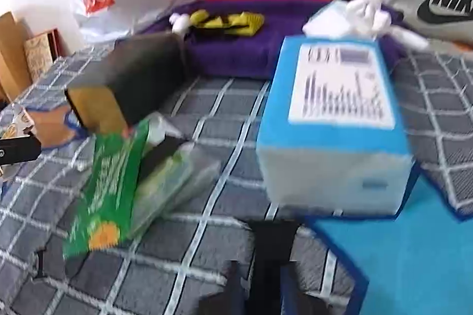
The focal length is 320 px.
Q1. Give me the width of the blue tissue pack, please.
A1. From the image, the width of the blue tissue pack is estimated at 3 inches.

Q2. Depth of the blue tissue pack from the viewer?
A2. The distance between the camera and the blue tissue pack comes out to 7 inches.

